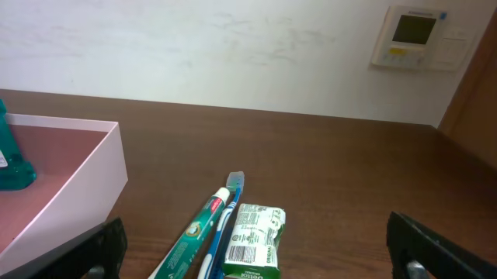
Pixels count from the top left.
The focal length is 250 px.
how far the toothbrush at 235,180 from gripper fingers It measures 26.7cm.
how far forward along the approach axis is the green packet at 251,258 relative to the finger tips About 9.6cm along the axis.
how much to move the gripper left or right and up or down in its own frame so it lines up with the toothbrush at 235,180 Move 1.7cm to the left and 13.4cm down.
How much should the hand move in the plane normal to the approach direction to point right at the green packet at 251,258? Go 0.4cm to the right and 12.9cm down.
